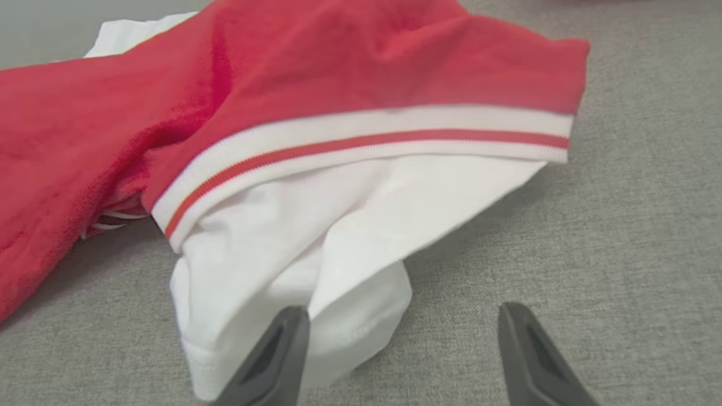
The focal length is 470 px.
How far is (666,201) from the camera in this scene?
6.08 inches

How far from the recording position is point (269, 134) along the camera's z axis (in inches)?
6.11

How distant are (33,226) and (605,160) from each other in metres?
0.223

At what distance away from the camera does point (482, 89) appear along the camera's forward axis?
156mm

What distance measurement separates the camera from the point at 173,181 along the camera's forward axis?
164 millimetres

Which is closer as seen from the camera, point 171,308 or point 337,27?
point 337,27

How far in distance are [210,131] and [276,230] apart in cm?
4.0

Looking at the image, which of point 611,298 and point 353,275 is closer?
point 353,275

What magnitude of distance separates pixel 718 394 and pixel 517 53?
116mm

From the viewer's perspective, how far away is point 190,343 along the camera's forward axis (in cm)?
14.1

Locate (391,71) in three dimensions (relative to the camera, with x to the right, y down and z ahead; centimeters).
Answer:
(1.0, -4.3, 15.7)

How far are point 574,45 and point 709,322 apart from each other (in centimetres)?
9.4

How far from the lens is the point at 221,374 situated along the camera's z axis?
0.139m

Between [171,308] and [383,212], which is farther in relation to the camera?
[171,308]

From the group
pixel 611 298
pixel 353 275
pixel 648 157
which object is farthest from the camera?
pixel 648 157

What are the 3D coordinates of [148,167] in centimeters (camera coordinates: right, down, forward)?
(-7.7, -1.3, 17.9)

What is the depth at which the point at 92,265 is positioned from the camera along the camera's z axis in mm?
210

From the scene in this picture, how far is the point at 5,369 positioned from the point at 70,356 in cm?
3.3

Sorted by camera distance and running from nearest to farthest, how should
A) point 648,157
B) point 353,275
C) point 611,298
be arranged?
point 353,275 < point 611,298 < point 648,157

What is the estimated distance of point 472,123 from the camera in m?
0.155

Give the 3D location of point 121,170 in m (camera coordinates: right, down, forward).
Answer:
(-0.087, -0.012, 0.181)

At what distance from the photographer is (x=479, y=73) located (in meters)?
0.156

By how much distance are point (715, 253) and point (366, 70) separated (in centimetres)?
12.6
